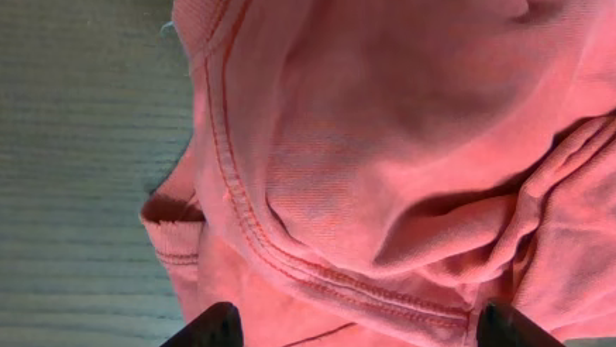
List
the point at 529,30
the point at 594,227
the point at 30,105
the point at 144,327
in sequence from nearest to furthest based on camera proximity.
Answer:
the point at 529,30, the point at 594,227, the point at 30,105, the point at 144,327

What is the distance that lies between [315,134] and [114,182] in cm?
8.5

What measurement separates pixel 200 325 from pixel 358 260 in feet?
0.26

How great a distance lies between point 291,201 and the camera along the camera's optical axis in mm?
146

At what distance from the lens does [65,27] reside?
0.548 feet

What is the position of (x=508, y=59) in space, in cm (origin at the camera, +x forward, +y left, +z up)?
(13.4, -6.2, 3.5)

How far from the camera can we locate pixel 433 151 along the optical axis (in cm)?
13.9

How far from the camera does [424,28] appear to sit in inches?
5.42

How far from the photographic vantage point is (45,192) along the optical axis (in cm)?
18.2

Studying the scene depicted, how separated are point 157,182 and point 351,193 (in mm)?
80

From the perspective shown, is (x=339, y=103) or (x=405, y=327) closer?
(x=339, y=103)

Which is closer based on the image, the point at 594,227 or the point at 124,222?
the point at 594,227

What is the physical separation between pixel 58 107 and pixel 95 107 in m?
0.01

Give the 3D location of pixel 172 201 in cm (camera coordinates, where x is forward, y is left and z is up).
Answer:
(18.2, 5.1, -1.0)

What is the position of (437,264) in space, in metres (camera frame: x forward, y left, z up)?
(0.161, -0.047, -0.033)

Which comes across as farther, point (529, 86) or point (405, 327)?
point (405, 327)

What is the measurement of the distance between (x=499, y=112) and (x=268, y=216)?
0.08 meters

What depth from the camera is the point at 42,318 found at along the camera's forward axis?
0.639ft

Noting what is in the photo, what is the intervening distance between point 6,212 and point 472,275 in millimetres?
173

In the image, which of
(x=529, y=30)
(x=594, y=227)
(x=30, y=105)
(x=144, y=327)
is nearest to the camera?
(x=529, y=30)

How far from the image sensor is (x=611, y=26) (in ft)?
0.45

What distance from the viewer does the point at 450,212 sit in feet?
0.51

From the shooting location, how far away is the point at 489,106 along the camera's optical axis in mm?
136
